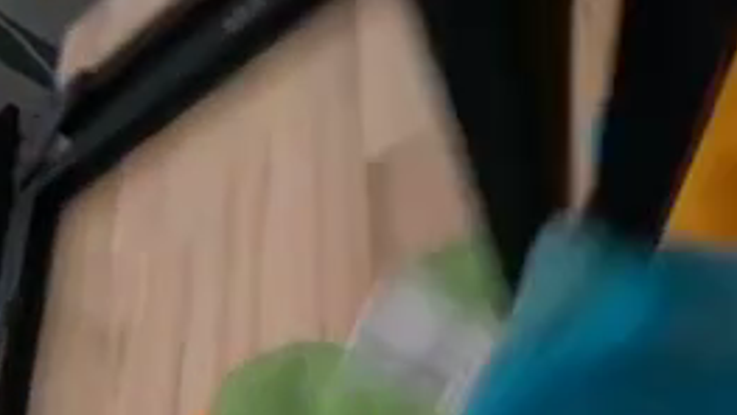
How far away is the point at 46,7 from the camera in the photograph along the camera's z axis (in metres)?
2.895

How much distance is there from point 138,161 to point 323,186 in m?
0.176

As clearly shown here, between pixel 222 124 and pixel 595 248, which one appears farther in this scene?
pixel 222 124

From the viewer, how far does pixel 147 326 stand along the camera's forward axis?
17.61 inches

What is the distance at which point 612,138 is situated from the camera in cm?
10.7

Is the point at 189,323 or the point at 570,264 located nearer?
the point at 570,264

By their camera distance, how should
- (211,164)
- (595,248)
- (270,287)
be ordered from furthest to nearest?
(211,164)
(270,287)
(595,248)

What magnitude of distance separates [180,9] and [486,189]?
0.463 metres

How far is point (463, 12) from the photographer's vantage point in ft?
0.355

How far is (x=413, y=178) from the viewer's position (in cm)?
36.2

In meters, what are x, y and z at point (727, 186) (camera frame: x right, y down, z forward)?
(0.075, -0.005, 0.185)

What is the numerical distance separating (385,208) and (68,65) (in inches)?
15.24

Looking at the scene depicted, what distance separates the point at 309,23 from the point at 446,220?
0.587 ft

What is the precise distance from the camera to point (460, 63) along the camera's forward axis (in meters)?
0.111

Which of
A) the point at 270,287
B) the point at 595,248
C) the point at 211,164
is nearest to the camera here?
the point at 595,248

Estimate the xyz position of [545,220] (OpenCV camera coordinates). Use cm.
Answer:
(2.3, 0.2, 11.6)

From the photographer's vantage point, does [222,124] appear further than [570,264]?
Yes

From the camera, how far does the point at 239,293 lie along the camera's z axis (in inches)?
16.04

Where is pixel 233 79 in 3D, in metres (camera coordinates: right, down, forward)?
(-0.070, -0.066, 0.504)

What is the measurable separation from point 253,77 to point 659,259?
39.5 centimetres

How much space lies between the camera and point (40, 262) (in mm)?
557

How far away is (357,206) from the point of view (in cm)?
37.9

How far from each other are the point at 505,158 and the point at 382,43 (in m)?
0.314
